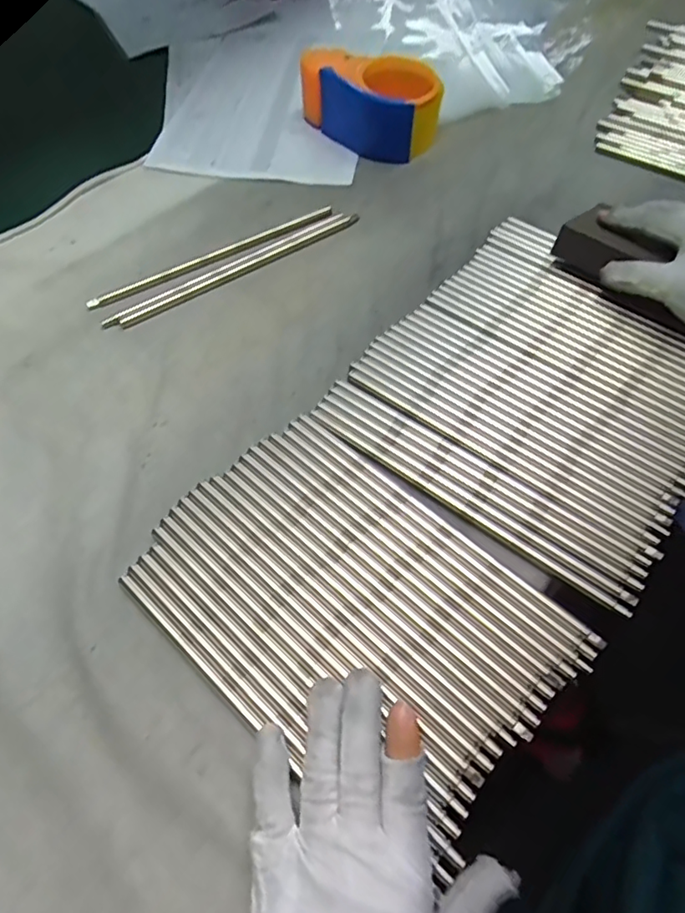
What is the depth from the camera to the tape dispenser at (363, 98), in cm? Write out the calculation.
Edges: (302, 101), (442, 101)
Physical size across the view ≈ 13.7 cm
Size in the image = 442 - 302 = 140 px
Focal length ≈ 530 px
Depth = focal length · physical size / size in the image = 530 · 13.7 / 140 = 51.9 cm
